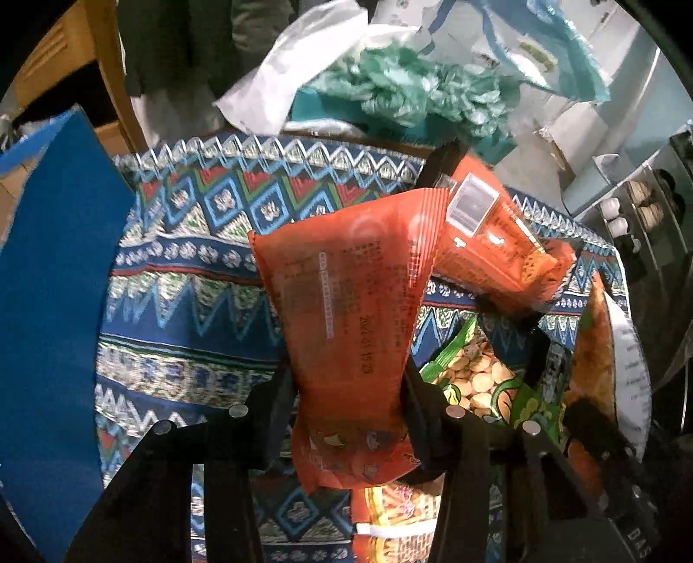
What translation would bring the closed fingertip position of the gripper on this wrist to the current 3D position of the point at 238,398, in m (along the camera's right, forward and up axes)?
(-0.063, 0.009, -0.028)

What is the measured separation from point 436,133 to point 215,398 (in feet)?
1.238

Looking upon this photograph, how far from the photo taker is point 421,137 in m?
0.311

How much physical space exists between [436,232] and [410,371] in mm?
59

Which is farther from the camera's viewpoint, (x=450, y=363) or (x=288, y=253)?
(x=450, y=363)

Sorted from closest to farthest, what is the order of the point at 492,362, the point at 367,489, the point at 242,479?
the point at 242,479 → the point at 367,489 → the point at 492,362

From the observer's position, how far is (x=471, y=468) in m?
0.051

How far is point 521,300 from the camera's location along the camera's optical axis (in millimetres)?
155

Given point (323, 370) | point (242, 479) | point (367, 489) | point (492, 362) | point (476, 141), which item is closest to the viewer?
point (242, 479)

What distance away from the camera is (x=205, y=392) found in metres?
0.132

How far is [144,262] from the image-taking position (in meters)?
0.146

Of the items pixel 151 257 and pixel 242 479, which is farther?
pixel 151 257

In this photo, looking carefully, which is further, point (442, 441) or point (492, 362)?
point (492, 362)

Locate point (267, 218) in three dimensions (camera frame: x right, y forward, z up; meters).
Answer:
(-0.054, 0.175, 0.051)

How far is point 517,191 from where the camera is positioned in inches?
8.68

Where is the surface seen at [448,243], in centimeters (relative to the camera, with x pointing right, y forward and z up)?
(6.2, 14.8, 2.9)

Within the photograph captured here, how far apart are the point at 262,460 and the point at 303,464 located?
0.062 meters

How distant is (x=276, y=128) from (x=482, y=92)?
0.848 ft

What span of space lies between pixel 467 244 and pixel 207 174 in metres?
0.186

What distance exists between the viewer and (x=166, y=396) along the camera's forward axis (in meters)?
0.121

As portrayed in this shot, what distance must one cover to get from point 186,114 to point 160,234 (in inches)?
20.53

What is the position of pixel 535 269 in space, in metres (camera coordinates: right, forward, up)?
(0.116, 0.131, 0.014)

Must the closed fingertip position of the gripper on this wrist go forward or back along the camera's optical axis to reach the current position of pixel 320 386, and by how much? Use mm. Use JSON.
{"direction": "back", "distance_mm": 29}

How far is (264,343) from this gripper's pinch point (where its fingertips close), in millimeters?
55

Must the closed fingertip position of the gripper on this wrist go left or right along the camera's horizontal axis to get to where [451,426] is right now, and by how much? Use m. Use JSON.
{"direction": "right", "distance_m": 0.033}

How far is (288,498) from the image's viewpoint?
12.8 cm

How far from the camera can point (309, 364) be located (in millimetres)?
104
